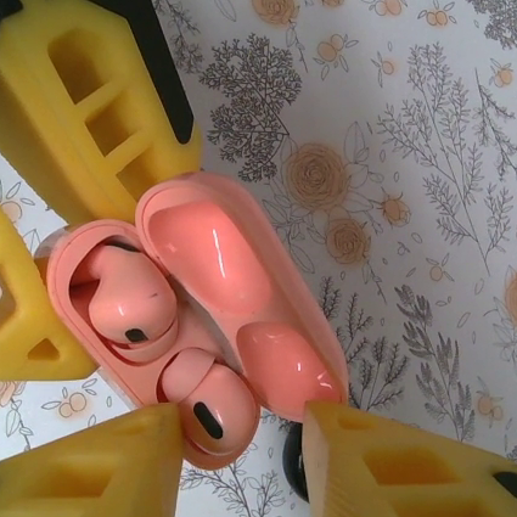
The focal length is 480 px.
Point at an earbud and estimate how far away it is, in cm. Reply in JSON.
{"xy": [133, 304], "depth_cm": 7.7}
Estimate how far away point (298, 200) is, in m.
0.27
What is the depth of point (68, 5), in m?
0.07
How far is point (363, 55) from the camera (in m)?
0.29
